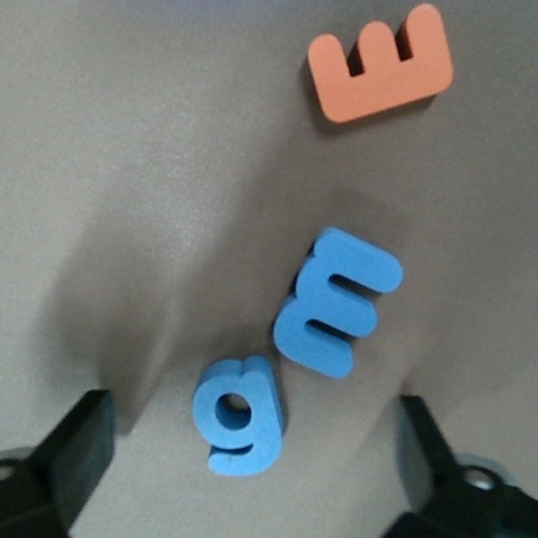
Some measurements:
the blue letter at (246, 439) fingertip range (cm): 2
